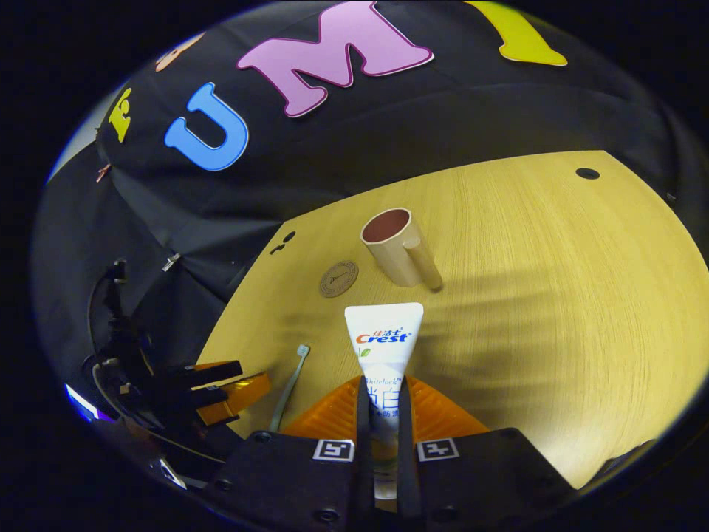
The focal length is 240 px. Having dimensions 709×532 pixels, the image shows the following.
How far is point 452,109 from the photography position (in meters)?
0.36

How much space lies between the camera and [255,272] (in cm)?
74.0

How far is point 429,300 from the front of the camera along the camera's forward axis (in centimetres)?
29.7

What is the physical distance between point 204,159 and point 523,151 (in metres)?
0.89

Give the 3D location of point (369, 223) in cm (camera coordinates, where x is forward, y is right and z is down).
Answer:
(34.3, 2.1, -7.1)

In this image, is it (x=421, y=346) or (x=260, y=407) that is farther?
(x=260, y=407)

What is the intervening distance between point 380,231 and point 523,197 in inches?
10.34

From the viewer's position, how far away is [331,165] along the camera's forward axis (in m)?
0.59

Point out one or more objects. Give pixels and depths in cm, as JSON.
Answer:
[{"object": "white toothpaste tube", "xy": [384, 343], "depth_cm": 14.0}, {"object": "cup", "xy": [395, 247], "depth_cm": 28.9}]

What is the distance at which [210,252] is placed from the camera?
0.92 m

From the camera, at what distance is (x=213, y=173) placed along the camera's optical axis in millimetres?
633

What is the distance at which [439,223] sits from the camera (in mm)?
398

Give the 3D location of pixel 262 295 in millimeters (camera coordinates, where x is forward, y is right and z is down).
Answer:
(592, -244, 85)

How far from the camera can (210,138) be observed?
50.0cm

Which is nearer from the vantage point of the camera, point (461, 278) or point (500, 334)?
point (500, 334)

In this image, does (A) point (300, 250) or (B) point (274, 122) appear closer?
(B) point (274, 122)

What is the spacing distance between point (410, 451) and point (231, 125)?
29.05 inches

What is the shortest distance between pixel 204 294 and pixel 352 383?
110.9 centimetres
